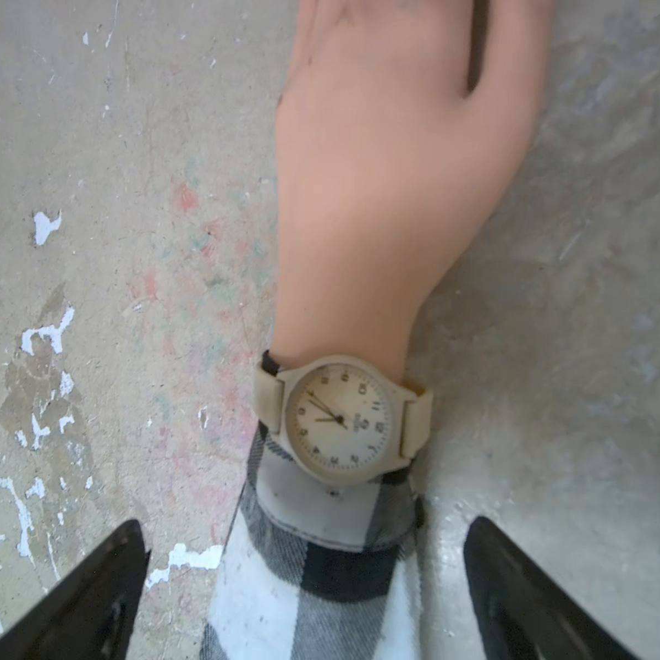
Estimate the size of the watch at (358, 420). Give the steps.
Physical size ~ 4.9 cm
Opposite edges: (259, 418), (429, 423)
Apparent size = sqrt((429 - 259)**2 + (423 - 418)**2) = 170 px
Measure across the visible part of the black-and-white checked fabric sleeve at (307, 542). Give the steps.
Physical size ~ 6.4 cm
Opposite edges: (227, 542), (414, 542)
Apparent size = 414 - 227 = 187 px
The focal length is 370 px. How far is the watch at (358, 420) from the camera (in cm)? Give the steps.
Distance from the camera = focal length * physical size / apparent size = 370 * 4.9 / 170 = 10.7 cm
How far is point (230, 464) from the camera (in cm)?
18.1
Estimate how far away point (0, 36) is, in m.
0.268
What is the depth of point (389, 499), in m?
0.108
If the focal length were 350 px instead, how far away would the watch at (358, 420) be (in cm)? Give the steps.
Distance from the camera = focal length * physical size / apparent size = 350 * 4.9 / 170 = 10.1 cm
